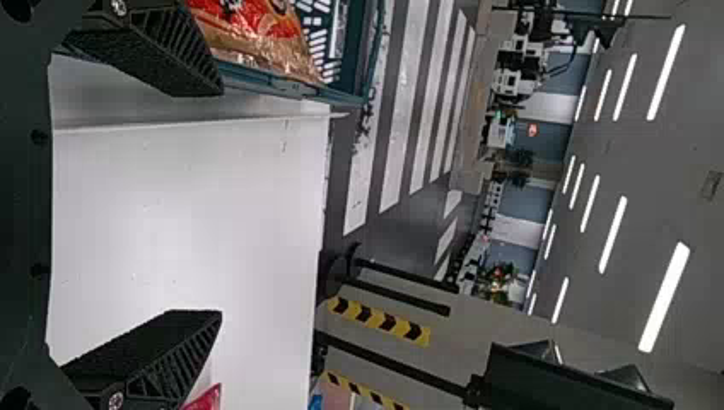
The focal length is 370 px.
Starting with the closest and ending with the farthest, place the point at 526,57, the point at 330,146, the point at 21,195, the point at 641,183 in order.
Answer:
1. the point at 21,195
2. the point at 330,146
3. the point at 641,183
4. the point at 526,57

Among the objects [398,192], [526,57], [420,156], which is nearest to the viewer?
[398,192]

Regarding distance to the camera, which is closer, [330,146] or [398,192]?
[330,146]

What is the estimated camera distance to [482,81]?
21.901 feet

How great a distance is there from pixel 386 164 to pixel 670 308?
2953mm

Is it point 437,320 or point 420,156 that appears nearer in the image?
point 437,320

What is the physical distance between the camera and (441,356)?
2557mm

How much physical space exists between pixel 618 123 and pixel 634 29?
7.284ft

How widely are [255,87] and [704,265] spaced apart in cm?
406.4

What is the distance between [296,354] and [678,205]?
14.789ft

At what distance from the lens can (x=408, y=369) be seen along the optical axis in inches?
69.22

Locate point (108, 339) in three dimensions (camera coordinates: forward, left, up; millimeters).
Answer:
(390, 270, -145)

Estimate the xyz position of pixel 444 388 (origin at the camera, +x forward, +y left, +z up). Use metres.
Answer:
(1.684, -0.378, -0.849)

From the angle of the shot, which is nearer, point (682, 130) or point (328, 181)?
point (328, 181)

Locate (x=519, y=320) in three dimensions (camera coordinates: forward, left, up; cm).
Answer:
(291.3, -124.6, -92.7)

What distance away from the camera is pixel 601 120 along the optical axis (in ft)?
28.152

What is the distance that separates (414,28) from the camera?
318.7 cm

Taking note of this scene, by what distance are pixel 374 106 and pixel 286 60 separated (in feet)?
8.336

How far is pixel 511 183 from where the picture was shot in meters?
14.002

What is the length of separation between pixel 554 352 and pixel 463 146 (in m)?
5.232

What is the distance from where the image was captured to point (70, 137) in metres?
0.315

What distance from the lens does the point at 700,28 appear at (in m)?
4.330

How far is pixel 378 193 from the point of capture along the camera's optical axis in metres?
3.326
